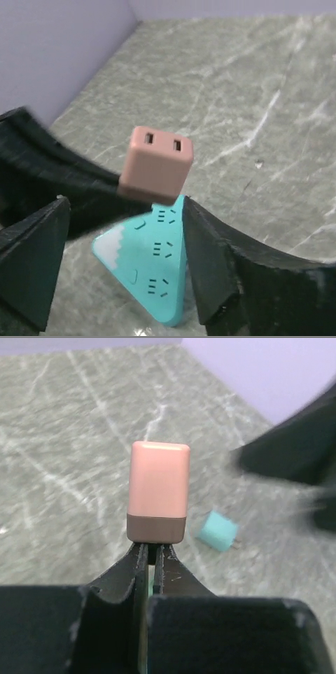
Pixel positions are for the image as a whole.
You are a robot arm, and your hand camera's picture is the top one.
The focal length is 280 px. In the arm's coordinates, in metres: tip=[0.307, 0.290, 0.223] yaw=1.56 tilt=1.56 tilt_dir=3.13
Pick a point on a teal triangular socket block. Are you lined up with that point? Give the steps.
Teal triangular socket block: pixel (150, 264)
Where the gripper would land if lowered vertically: (232, 299)
Gap right in the picture ≈ -0.075 m
Gap up in the picture ≈ 0.039 m
Picture right, in the arm's axes = (cos(yaw), sin(yaw)) = (cos(1.56), sin(1.56)) = (0.011, 1.000)
Picture up, in the arm's axes = (-sin(yaw), cos(yaw)) = (-1.000, 0.011)
Move = gap right × picture right + gap up × picture up = -0.075 × (0.011, 1.000) + 0.039 × (-1.000, 0.011) = (-0.040, -0.075) m
Target = tip + move = (0.307, 0.290) + (-0.040, -0.075) = (0.267, 0.215) m
Length of the move = √((-0.040)² + (-0.075)²) = 0.085 m
Lined up (within 0.02 m)? 0.085 ≥ 0.02, so no
